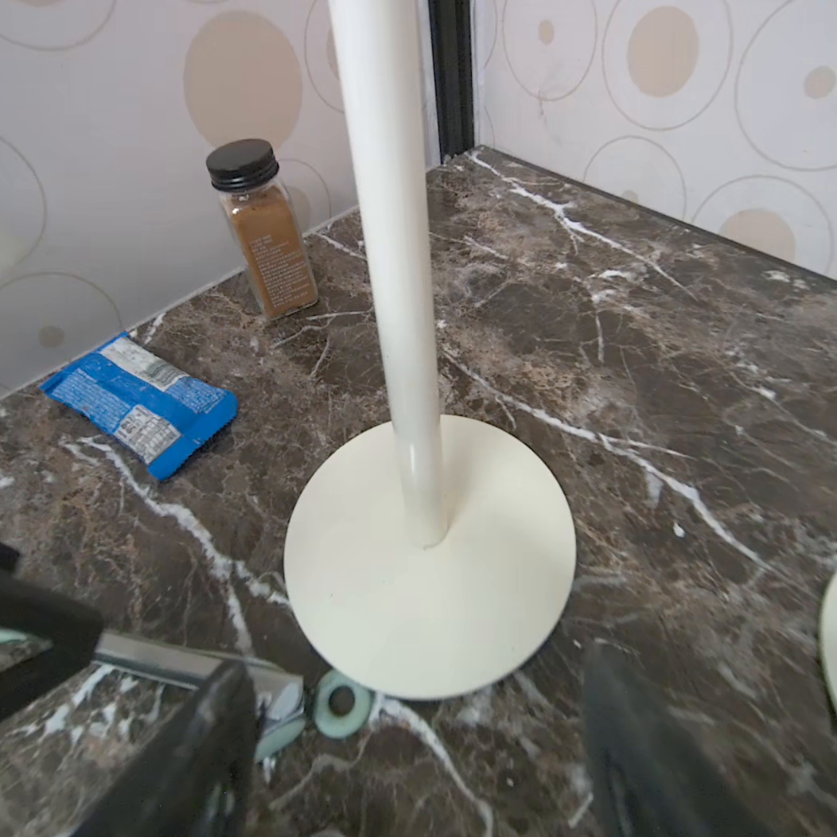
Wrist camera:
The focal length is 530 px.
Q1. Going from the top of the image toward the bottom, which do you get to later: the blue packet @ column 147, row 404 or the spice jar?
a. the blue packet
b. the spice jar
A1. a. the blue packet

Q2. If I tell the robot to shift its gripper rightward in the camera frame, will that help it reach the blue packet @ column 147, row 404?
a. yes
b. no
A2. b. no

